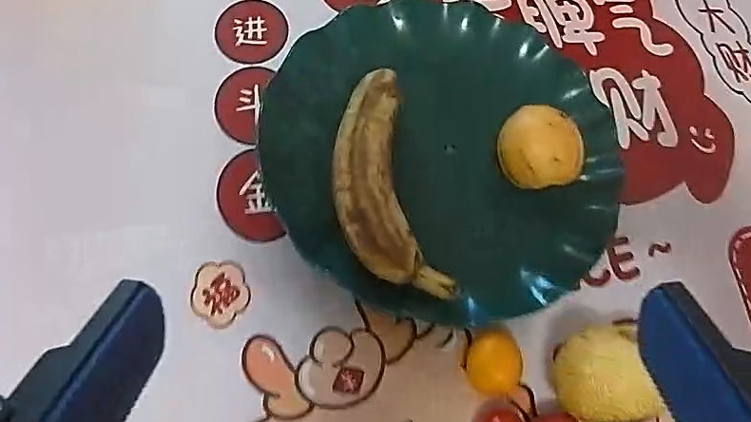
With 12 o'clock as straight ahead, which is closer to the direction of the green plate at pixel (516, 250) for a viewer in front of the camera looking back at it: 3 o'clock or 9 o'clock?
9 o'clock
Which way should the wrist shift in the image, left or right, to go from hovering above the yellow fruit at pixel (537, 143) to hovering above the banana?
left
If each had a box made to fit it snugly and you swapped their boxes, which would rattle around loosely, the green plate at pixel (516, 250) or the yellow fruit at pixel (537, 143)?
the yellow fruit
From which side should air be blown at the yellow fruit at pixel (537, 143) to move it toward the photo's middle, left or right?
right
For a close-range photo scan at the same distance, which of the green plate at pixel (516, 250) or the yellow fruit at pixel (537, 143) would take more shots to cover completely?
the green plate
